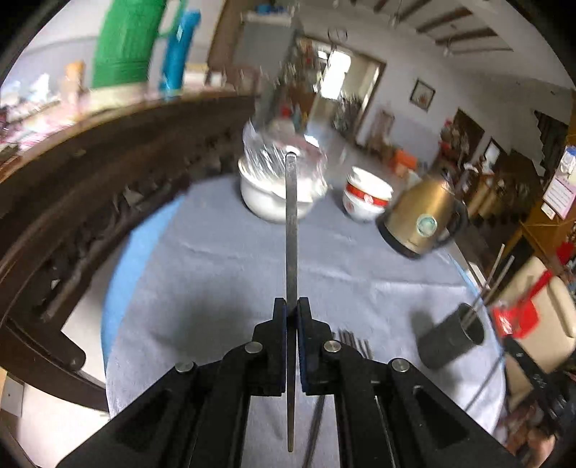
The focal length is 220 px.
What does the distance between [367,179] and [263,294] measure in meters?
0.347

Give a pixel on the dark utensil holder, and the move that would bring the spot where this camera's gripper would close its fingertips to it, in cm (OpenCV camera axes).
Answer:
[450, 340], offset (24.4, 10.5, 11.0)

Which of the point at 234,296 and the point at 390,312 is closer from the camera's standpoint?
the point at 234,296

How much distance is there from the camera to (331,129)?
14.088ft

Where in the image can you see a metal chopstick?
(291,230)

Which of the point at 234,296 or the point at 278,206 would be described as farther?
the point at 278,206

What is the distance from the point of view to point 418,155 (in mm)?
3855

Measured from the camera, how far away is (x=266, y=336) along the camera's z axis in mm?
91

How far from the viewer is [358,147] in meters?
4.129

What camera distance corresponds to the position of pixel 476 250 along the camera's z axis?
6.420ft

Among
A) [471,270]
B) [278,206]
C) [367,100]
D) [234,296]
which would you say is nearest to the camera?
[234,296]

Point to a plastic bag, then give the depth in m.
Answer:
[277,187], 0.359 m

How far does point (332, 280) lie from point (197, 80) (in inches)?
61.46

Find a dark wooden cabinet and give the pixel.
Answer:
(72, 216)

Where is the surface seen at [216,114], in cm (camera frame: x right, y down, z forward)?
(-17.2, -32.2, 45.0)

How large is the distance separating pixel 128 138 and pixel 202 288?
0.238 meters

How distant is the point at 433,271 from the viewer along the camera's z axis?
0.475 meters

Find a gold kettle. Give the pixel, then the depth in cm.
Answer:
(419, 221), 43.1 cm

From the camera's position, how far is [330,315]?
30.2cm

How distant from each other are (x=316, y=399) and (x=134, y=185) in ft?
1.303

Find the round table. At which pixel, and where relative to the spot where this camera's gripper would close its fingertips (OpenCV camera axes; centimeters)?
(216,274), offset (-9.9, 0.4, 16.8)

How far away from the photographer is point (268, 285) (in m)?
0.312

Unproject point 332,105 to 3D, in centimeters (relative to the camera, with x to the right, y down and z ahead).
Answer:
(95.1, -299.7, 393.2)
